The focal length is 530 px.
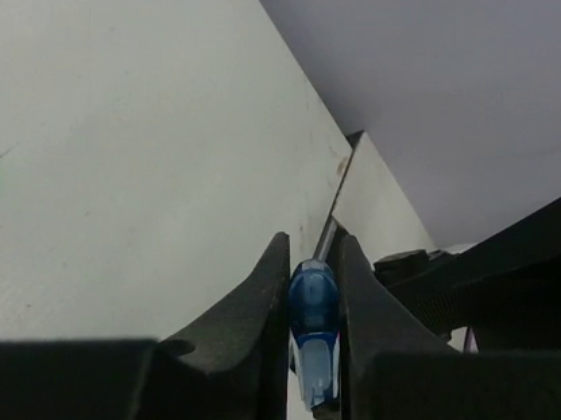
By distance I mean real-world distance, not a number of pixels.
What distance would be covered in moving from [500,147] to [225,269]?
1.482 ft

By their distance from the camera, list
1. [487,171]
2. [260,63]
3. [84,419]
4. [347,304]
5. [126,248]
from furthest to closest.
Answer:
[487,171] > [260,63] > [126,248] > [347,304] > [84,419]

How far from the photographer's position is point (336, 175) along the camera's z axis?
671 mm

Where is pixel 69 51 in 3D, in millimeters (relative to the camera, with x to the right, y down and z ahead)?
(-154, -117, 398)

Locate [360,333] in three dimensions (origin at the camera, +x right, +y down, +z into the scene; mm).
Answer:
(12, 19, 81)

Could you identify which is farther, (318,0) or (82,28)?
(318,0)

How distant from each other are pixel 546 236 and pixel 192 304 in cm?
31.2

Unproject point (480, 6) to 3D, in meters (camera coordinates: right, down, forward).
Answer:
(0.241, -0.247, 0.598)

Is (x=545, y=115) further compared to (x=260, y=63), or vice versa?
(x=545, y=115)

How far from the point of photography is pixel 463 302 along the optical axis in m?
0.181

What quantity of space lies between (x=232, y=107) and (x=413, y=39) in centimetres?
27.0

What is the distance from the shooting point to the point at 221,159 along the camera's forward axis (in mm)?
501

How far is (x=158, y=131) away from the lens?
1.468 feet

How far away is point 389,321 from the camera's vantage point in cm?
8.6

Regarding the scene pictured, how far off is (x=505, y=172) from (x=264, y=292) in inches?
28.03

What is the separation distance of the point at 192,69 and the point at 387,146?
0.353m

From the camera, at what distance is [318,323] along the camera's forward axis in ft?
0.384

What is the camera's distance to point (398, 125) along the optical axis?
2.408 feet

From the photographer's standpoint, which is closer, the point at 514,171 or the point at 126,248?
the point at 126,248

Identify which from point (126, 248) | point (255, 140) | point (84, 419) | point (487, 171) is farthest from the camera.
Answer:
point (487, 171)

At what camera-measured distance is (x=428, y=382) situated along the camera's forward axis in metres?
0.033

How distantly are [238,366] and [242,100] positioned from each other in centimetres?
50.9

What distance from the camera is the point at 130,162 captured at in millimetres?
416
